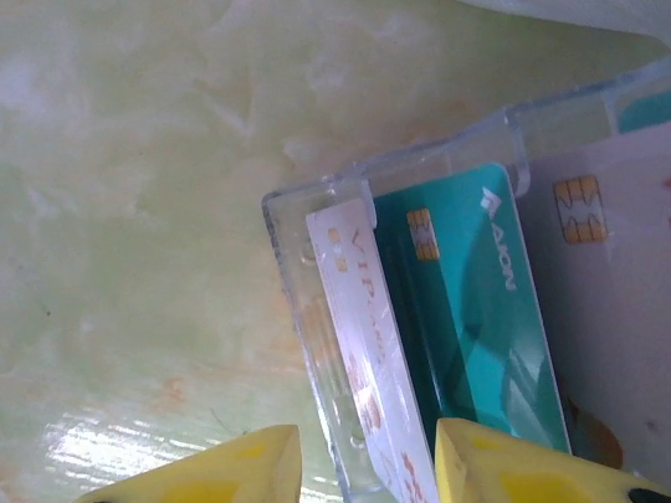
How far is pixel column 336, row 471 to pixel column 92, row 303? Answer in inches. A rough figure will do. Answer in a sentence.
Answer: Going straight from pixel column 336, row 471 to pixel column 92, row 303 covers 4 in.
Estimate, in the real 3D scene, the distance from pixel column 353, row 1 to pixel column 138, row 31. Answer in inches. A rough figure will do. Answer in a sentence.
Answer: The distance of pixel column 353, row 1 from pixel column 138, row 31 is about 3 in.
Please compare pixel column 336, row 471 and pixel column 282, row 471 and say which is nearer to the camera. Answer in a sentence.
Answer: Pixel column 336, row 471 and pixel column 282, row 471 differ in depth, and the closer of them is pixel column 282, row 471.
how far away is pixel column 353, row 1 from the camera in this shot
Answer in inches. A rough figure will do. Answer in a sentence.
Answer: From the look of it, pixel column 353, row 1 is 6 in from the camera.
How far from the camera would you say pixel column 231, row 108 is? Answer in inches. A rough figure will do. Answer in a sentence.
Answer: Seen from the camera, pixel column 231, row 108 lies at a depth of 6 in.
In this photo, does pixel column 138, row 31 lie less than 4.5 in from the point the shot was taken from?
Answer: Nope
